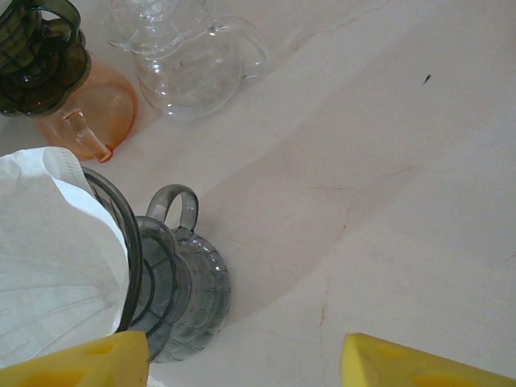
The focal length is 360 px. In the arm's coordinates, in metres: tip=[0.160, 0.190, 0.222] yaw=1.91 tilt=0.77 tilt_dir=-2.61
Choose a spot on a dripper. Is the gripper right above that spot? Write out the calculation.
Dripper: at (173, 285)
Where the gripper would land: (289, 335)
Offset right in the image ≈ -0.064 m
Offset up in the image ≈ 0.030 m
Image right, in the arm's axes = (cos(yaw), sin(yaw)) = (cos(1.91), sin(1.91)) = (-0.333, 0.943)
Image up, in the arm's axes = (-sin(yaw), cos(yaw)) = (-0.943, -0.333)
Move = offset right × image right + offset up × image up = -0.064 × (-0.333, 0.943) + 0.030 × (-0.943, -0.333) = (-0.007, -0.070) m
Target = tip + move = (0.160, 0.190) + (-0.007, -0.070) = (0.153, 0.120) m
Distance to move = √((-0.007)² + (-0.070)²) = 0.070 m
Lined up (within 0.02 m)? 0.070 ≥ 0.02, so no
